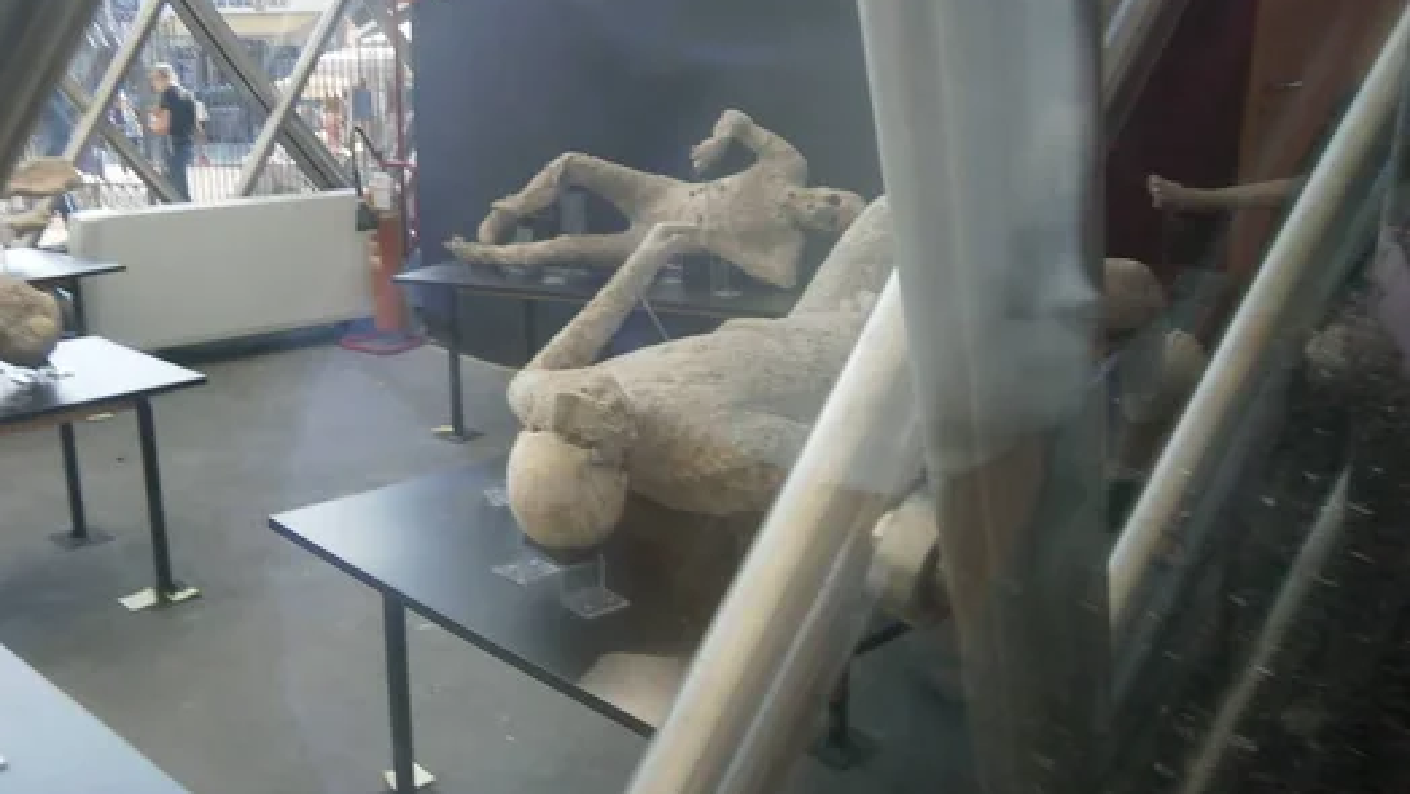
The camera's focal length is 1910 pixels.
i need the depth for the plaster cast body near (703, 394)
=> About 434.9 cm
